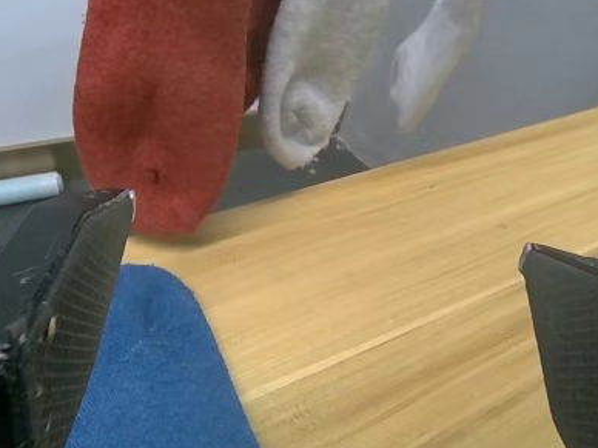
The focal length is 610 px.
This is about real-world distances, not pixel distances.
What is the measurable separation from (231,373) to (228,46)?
0.439ft

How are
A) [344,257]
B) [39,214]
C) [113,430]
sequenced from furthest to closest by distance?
[344,257], [113,430], [39,214]

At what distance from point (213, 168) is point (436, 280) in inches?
4.95

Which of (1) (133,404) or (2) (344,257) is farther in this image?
(2) (344,257)

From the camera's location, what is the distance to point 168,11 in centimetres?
22.8

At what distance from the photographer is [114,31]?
0.239 meters

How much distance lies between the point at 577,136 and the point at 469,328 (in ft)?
0.697

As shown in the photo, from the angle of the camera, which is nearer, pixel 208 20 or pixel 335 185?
pixel 208 20

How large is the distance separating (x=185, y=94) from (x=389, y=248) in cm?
13.7

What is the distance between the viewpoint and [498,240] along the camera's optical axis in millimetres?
343

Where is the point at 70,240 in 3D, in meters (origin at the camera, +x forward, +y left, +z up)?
(0.074, 0.028, -0.002)

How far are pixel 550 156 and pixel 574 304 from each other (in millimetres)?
349

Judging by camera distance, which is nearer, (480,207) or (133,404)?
(133,404)

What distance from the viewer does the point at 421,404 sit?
26.0cm

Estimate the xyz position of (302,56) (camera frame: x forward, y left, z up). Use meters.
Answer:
(0.286, -0.001, 0.078)

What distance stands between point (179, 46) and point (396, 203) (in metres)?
0.165

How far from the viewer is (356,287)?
304 millimetres

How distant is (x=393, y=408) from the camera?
0.843 feet

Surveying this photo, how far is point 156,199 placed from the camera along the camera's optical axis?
28.5 cm

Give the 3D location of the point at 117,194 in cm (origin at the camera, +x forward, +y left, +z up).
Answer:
(9.4, 2.8, 0.4)

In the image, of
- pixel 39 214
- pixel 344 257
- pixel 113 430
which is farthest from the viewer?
pixel 344 257

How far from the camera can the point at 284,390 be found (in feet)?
0.844

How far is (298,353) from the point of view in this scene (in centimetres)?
27.2
